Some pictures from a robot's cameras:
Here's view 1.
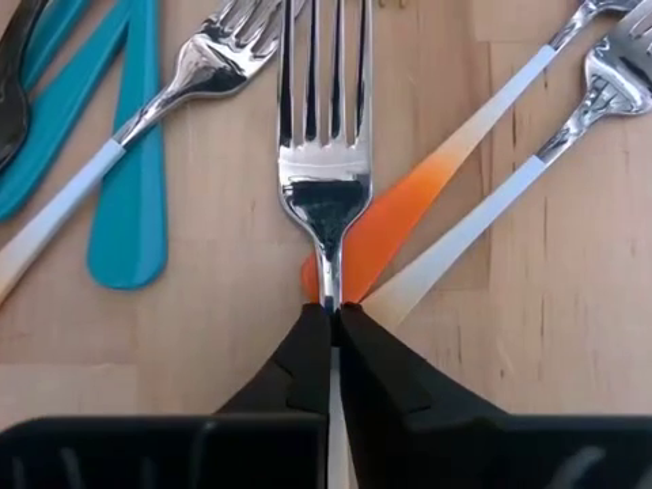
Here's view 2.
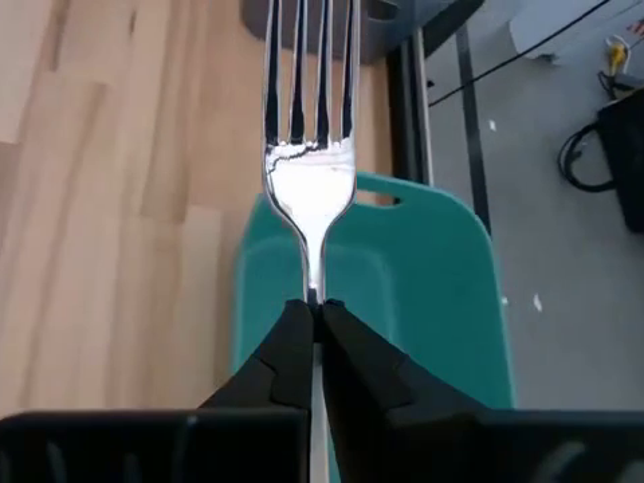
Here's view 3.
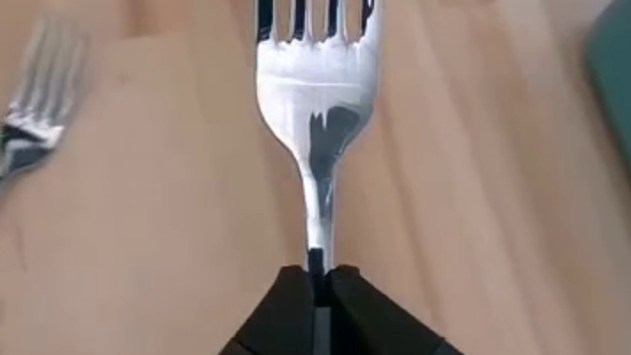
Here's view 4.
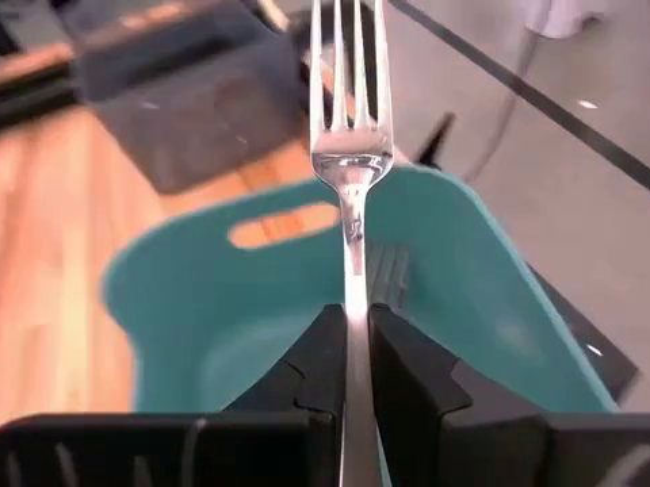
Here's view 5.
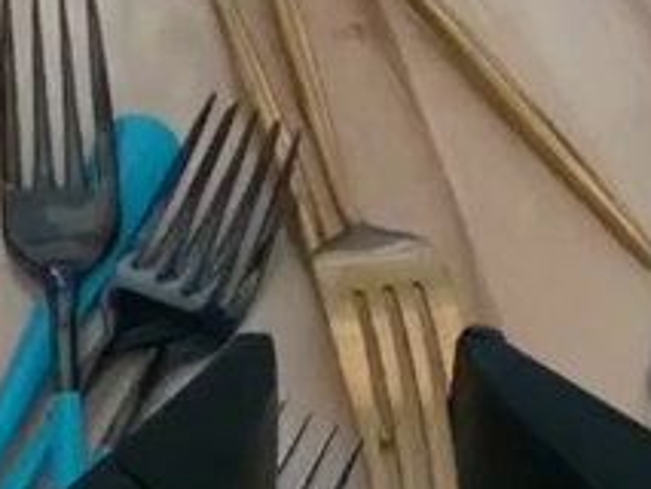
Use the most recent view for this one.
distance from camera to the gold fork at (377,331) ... 19.6 centimeters.
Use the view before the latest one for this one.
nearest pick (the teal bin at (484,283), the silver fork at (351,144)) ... The silver fork.
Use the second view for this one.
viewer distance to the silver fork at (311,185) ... 11.3 centimeters.
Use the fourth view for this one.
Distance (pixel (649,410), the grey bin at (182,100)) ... 106.6 centimeters.
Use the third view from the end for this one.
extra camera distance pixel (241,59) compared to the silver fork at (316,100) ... 11.2 centimeters.
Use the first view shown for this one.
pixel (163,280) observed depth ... 11.0 centimeters.
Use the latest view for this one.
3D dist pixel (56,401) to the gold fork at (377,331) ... 6.2 centimeters.
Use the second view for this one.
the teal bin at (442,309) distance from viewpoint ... 27.5 centimeters.
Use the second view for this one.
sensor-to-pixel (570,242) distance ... 176.8 centimeters.
